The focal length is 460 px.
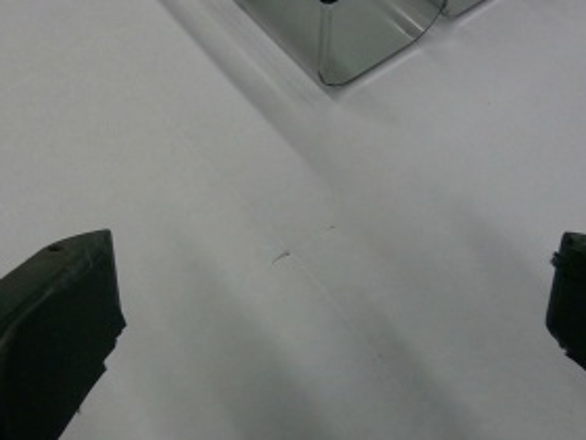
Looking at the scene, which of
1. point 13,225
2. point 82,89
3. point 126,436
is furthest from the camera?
point 82,89

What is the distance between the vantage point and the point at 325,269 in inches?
5.69

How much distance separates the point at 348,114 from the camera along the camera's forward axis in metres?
0.169

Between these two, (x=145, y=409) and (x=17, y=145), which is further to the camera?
(x=17, y=145)

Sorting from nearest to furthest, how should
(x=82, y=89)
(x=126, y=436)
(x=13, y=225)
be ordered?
(x=126, y=436), (x=13, y=225), (x=82, y=89)

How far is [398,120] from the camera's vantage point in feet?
0.549

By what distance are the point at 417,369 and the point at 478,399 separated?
0.018 meters

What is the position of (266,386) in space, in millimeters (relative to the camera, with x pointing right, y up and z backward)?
(-7, -48, -130)

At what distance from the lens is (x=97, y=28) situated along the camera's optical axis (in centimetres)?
18.9

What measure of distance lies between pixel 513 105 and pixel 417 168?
48 millimetres

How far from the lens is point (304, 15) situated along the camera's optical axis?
148 millimetres

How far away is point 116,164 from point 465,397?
136 millimetres

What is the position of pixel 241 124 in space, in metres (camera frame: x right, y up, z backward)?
(-0.019, 0.035, -0.168)

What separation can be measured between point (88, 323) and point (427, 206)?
0.113 meters

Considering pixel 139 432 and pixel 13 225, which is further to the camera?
pixel 13 225

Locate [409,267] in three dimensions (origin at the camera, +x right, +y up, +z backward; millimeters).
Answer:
(37, -15, -144)

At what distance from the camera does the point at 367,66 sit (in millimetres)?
172

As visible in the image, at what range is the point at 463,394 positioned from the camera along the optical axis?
0.422 ft

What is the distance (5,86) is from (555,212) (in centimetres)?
20.8

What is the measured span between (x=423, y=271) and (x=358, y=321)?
0.087 ft

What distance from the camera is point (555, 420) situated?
0.125 meters

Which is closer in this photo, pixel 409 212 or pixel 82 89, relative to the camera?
pixel 409 212

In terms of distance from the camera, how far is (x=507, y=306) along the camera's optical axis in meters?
0.139
